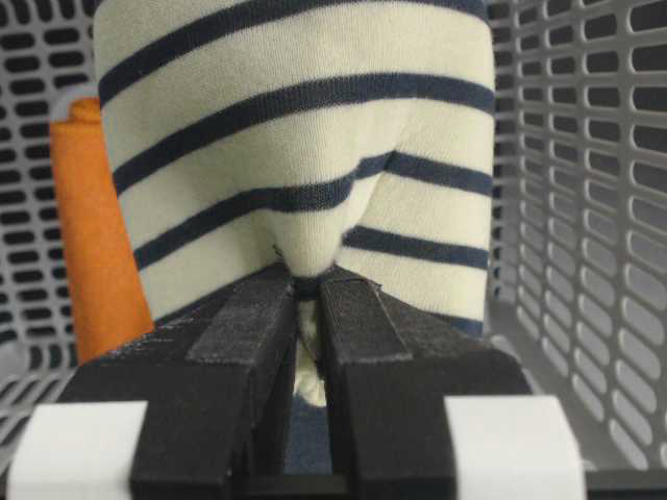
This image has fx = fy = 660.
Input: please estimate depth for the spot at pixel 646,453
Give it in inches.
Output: Seen from the camera, the spot at pixel 646,453 lies at a depth of 12 inches.
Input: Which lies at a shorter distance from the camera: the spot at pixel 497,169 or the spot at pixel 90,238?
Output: Of the spot at pixel 497,169 and the spot at pixel 90,238, the one in front from the camera's view is the spot at pixel 90,238.
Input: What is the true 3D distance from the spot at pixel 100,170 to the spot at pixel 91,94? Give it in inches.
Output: The distance separating the spot at pixel 100,170 and the spot at pixel 91,94 is roughly 2 inches.
